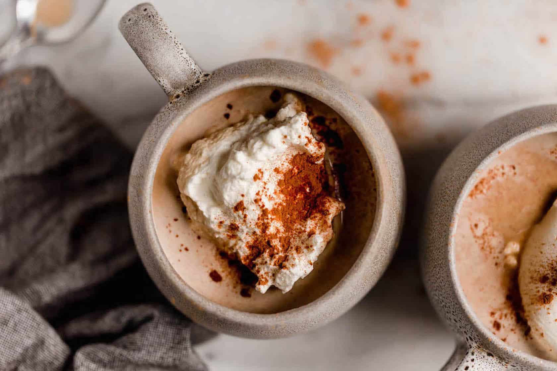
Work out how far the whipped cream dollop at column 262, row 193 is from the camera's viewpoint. About 26 cm.
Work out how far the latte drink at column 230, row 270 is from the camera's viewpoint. About 28 cm.
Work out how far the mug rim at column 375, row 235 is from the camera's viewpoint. About 25 cm.
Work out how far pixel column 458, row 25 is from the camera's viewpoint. About 31 cm.
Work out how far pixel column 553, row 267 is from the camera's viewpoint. About 26 cm.
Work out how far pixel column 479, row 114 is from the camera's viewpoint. About 31 cm.
